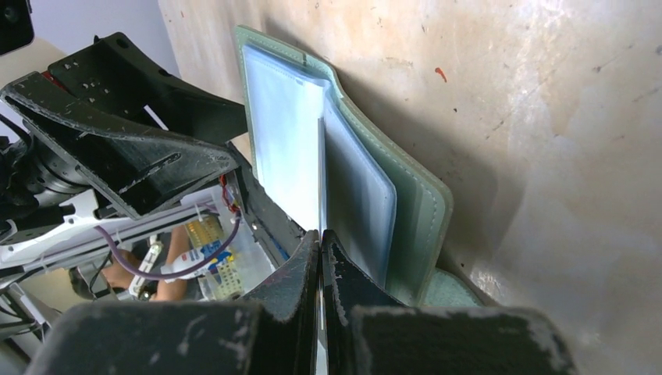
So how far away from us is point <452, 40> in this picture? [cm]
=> 8.5 cm
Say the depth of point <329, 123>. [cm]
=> 13.3 cm
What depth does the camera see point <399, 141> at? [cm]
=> 11.8 cm
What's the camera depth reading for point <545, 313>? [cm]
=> 8.8 cm
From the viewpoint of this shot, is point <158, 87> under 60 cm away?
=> Yes
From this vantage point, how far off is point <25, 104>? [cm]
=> 17.7 cm
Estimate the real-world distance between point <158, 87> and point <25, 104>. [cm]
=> 7.6 cm
